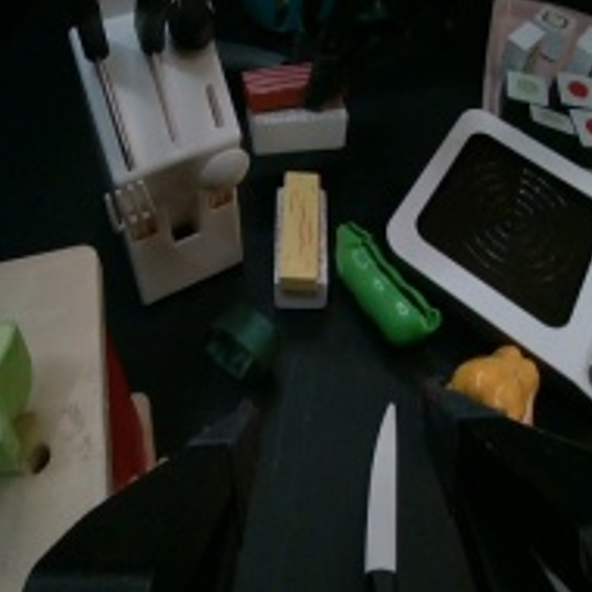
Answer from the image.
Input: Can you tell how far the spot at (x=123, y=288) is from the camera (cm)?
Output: Approximately 35.0 cm
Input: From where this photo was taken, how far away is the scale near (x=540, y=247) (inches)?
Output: Approximately 13.5 in
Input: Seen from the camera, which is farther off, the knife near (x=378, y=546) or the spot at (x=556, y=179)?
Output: The spot at (x=556, y=179)
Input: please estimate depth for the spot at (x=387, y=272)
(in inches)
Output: Approximately 13.2 in
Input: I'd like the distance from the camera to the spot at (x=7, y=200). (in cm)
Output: Approximately 38.7 cm
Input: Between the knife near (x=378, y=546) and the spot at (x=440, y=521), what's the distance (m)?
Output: Approximately 0.046 m
